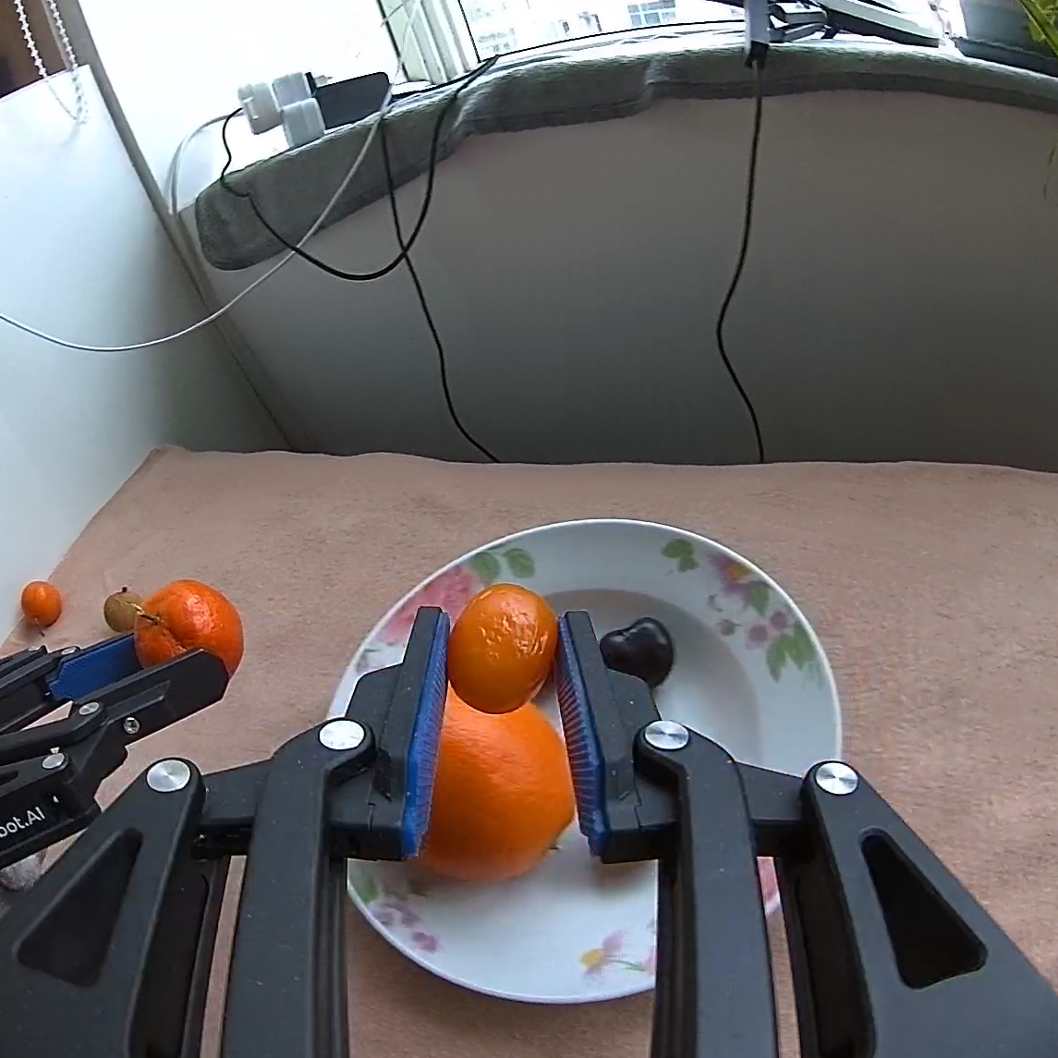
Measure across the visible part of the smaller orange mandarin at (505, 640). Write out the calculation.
Actual size ≈ 2.8 cm
Edge pixels: (472, 708), (530, 592)
Apparent size = √((530 − 472)² + (708 − 592)²) = 130 px
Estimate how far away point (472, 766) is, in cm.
14.0
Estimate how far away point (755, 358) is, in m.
0.363
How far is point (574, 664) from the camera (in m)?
0.101
